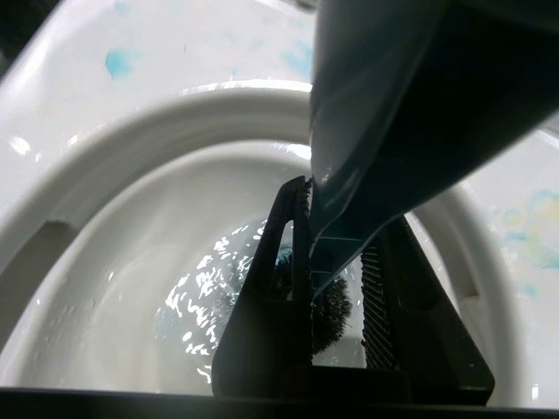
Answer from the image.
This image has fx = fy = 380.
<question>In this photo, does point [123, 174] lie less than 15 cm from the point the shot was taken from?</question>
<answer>No</answer>
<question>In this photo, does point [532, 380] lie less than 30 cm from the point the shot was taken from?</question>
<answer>Yes</answer>
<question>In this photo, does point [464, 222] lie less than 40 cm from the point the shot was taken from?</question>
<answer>Yes</answer>
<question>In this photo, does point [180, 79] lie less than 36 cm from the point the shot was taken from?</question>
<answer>Yes</answer>
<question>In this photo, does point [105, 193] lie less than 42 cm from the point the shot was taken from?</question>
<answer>Yes</answer>
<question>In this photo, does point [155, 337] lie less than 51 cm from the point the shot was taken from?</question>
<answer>Yes</answer>
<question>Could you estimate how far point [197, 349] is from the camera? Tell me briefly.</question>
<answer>I'd say 32.6 cm.</answer>
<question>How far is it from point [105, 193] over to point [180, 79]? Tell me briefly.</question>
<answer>Looks like 8.7 cm.</answer>
